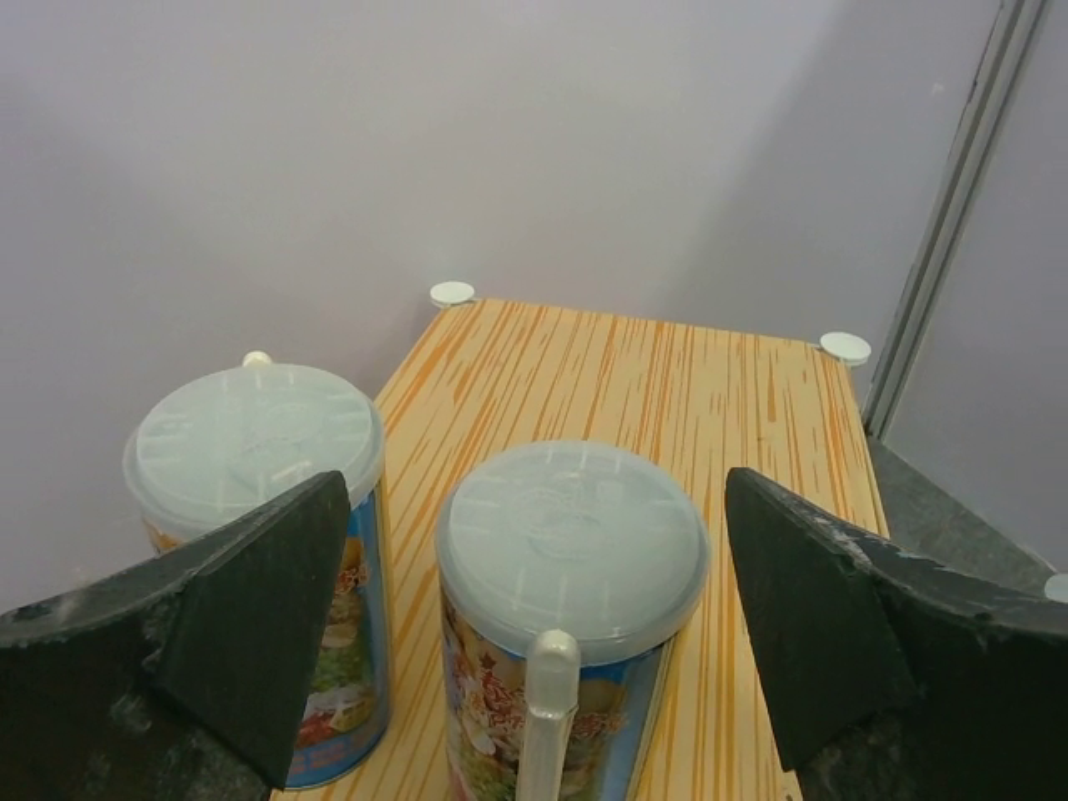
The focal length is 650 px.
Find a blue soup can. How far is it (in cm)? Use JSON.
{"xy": [576, 551], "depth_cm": 14.9}
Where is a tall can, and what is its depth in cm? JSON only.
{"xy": [236, 438], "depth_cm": 17.1}
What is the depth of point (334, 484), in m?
0.142
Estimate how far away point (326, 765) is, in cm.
22.9
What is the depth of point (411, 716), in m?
0.259
